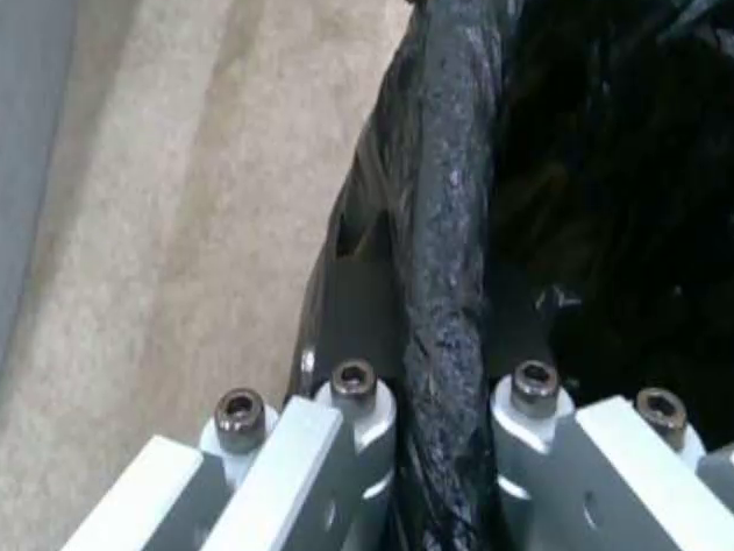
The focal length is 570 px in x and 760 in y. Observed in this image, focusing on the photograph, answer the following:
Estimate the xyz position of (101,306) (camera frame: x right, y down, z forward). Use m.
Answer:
(-0.244, 0.021, 0.525)

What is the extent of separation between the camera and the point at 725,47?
16.9cm

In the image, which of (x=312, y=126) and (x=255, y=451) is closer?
(x=255, y=451)

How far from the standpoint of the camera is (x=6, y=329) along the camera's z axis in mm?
509

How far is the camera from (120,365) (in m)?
0.500

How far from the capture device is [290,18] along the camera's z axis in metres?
0.659

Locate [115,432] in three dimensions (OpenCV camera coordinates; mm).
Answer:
(-209, 98, 476)

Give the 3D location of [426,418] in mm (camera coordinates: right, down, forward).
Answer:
(10, 17, 93)

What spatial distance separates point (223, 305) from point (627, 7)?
16.40 inches

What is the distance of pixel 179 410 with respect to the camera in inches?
18.85

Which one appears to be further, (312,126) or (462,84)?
(312,126)

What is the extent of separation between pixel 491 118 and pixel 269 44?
0.577 metres

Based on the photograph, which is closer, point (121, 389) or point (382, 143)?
point (382, 143)

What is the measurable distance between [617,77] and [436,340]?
0.369ft

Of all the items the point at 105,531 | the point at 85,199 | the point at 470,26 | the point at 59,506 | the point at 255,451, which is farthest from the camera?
the point at 85,199

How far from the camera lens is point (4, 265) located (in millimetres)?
507

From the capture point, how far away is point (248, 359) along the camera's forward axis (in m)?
0.492

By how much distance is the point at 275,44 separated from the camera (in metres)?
0.645

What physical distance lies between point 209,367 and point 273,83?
254 millimetres

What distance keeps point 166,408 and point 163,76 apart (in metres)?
0.304

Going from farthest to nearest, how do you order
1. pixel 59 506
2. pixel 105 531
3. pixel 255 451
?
pixel 59 506 > pixel 255 451 > pixel 105 531

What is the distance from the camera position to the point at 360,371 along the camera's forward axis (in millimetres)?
96

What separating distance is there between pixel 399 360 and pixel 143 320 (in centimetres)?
46.4
